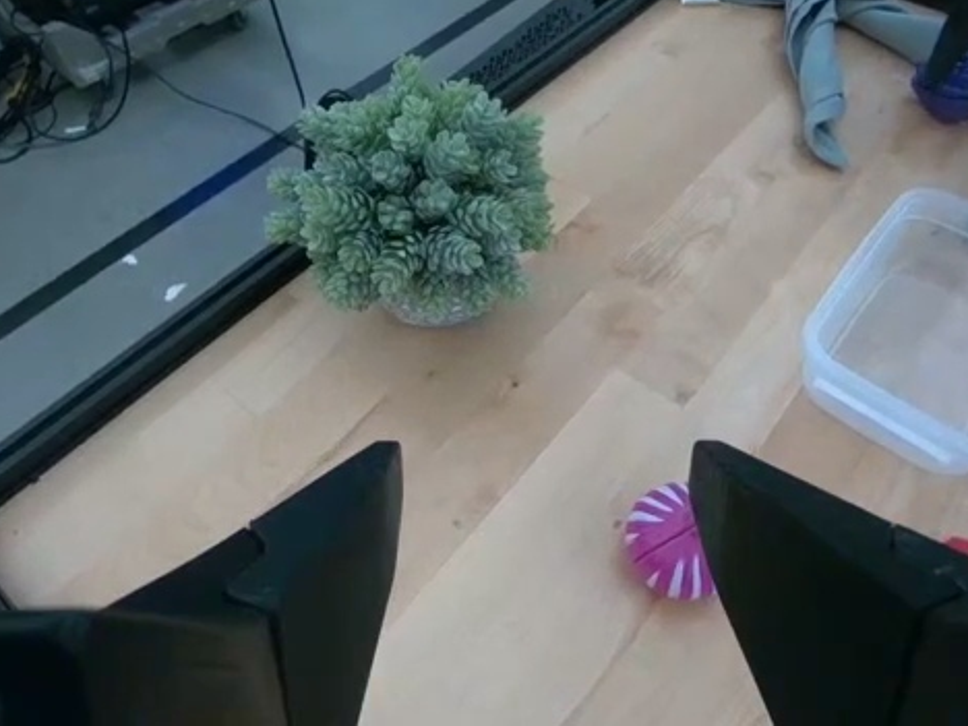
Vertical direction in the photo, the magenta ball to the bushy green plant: up.
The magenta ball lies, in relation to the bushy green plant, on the right side of it in the image.
